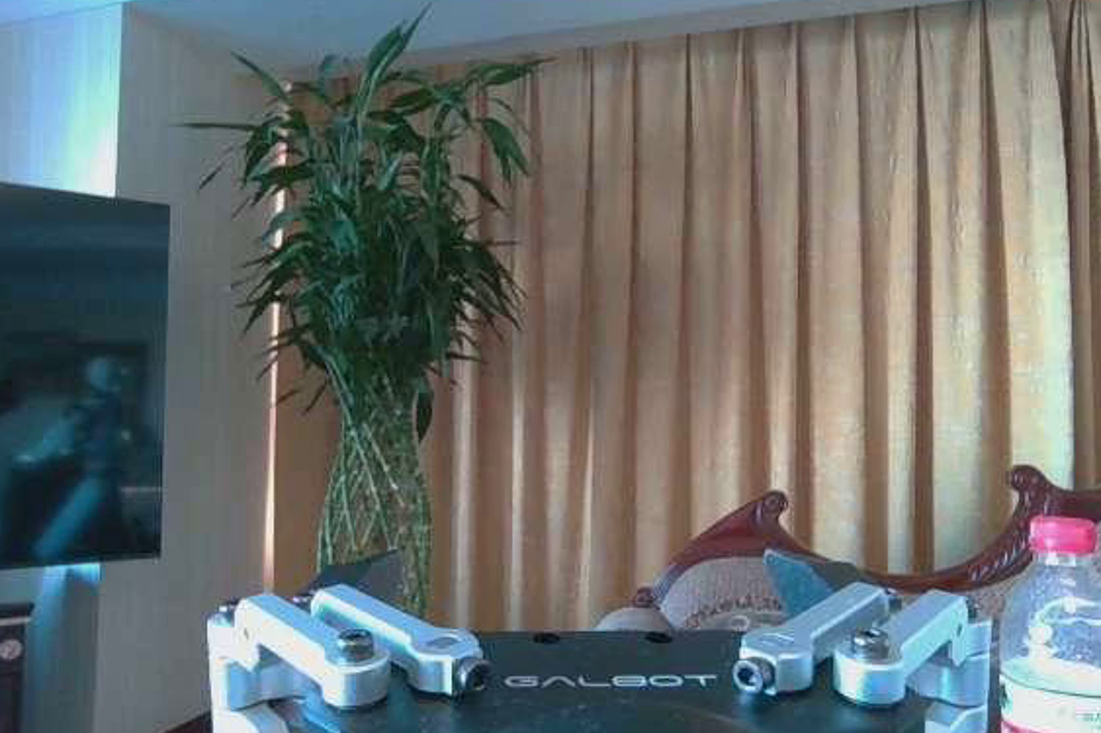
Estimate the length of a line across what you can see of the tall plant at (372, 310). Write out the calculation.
Physical size ≈ 74.5 cm
Opposite edges: (244, 302), (517, 321)
Apparent size = √((517 - 244)² + (321 - 302)²) = 274 px
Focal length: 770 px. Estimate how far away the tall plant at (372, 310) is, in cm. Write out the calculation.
Depth = focal length × physical size / apparent size = 770 × 74.5 / 274 = 209.4 cm
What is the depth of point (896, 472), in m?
2.309
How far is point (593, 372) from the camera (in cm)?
260.8
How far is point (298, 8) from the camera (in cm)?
227.8
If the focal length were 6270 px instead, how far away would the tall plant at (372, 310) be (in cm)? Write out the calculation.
Depth = focal length × physical size / apparent size = 6270 × 74.5 / 274 = 1704.8 cm
